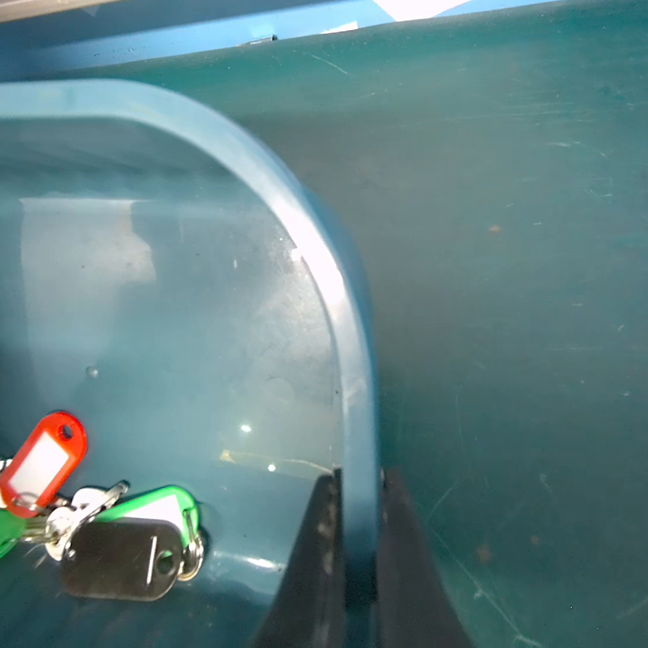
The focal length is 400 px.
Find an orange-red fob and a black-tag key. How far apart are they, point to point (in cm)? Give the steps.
Orange-red fob: at (53, 450), depth ≈ 14.9 cm
Black-tag key: at (124, 555), depth ≈ 14.3 cm
Difference in the image plane ≈ 4.5 cm
Depth difference = 14.9 − 14.3 = 0.6 cm
Straight-line distance = √(difference in the image plane² + depth difference²) = √(4.5² + 0.6²) = 4.5 cm
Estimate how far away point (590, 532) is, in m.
0.14
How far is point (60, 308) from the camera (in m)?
0.14
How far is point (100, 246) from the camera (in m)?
0.14
